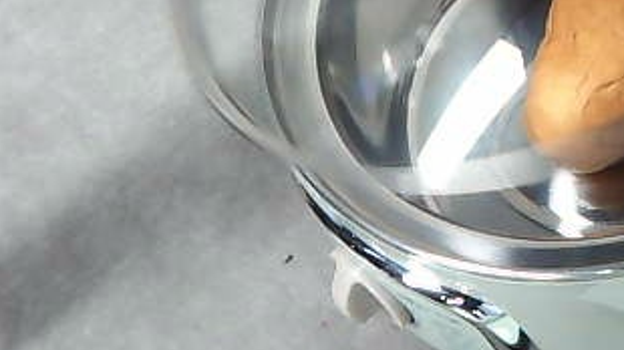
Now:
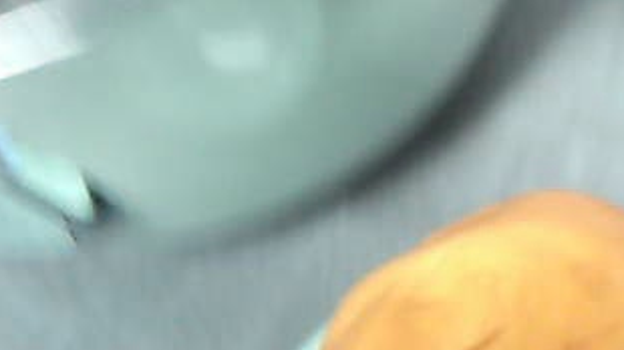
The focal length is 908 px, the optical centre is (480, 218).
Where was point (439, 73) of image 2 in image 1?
out of view
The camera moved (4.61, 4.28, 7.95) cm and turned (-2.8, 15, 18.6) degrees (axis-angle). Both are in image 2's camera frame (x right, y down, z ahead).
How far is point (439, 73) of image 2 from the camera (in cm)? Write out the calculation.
Match in image 1: out of view, so can't triangulate
Estimated depth ~ 26.8 cm
